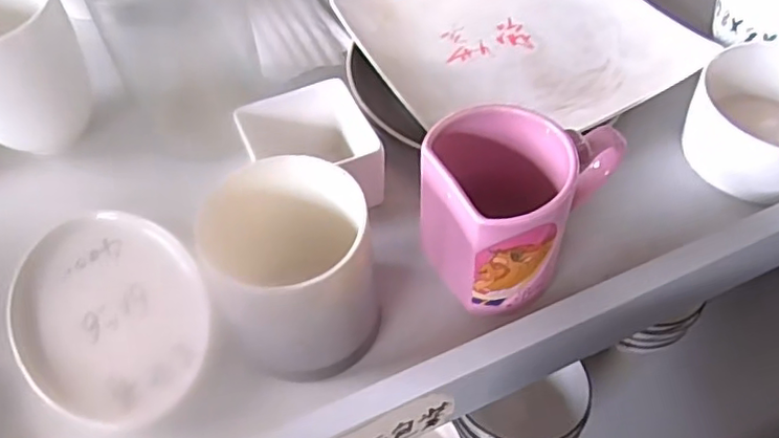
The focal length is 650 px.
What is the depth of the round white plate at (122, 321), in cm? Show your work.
Edges: (108, 211), (108, 428)
True size ≈ 12.3 cm
Size in the image = 428 − 211 = 217 px
Depth = focal length × true size ÷ size in the image = 650 × 12.3 ÷ 217 = 36.8 cm
